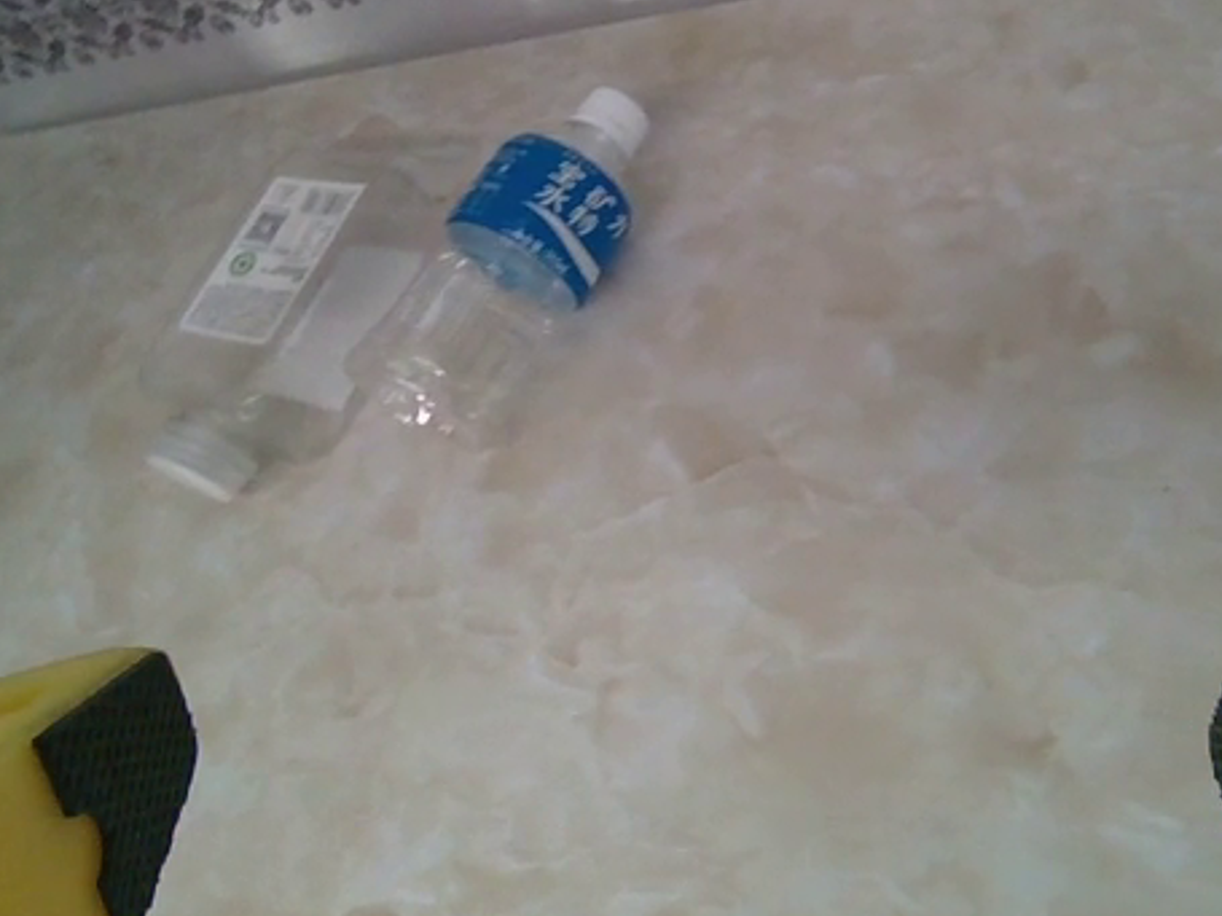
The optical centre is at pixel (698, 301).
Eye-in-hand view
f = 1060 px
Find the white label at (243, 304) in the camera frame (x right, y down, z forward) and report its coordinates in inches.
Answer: (-7.6, 0.1, 17.6)
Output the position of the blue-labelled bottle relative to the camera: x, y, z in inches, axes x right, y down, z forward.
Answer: (-2.4, -1.1, 16.1)
